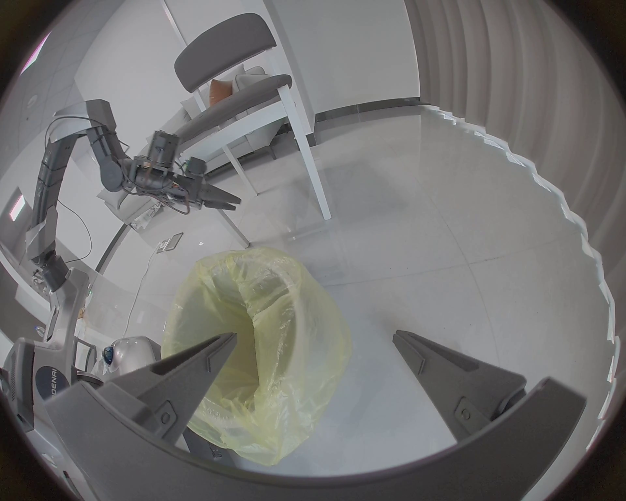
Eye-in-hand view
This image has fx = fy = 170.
Which object has the greater depth, the point at (x=429, y=239) or the point at (x=233, y=136)?
1. the point at (x=233, y=136)
2. the point at (x=429, y=239)
Answer: 2.
Which object has the greater depth, the point at (x=176, y=248) or the point at (x=430, y=260)?
1. the point at (x=176, y=248)
2. the point at (x=430, y=260)
Answer: 1.
Which object has the greater depth, the point at (x=325, y=118) or the point at (x=239, y=186)?
1. the point at (x=325, y=118)
2. the point at (x=239, y=186)
Answer: 1.
